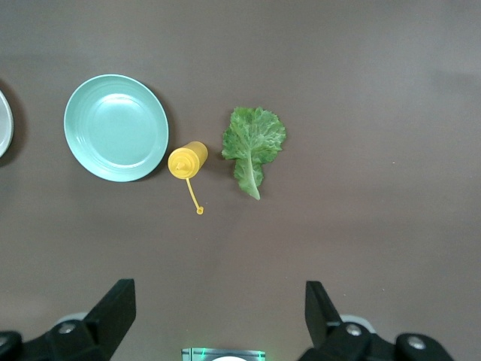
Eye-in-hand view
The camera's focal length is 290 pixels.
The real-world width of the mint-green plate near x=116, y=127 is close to 20 cm.
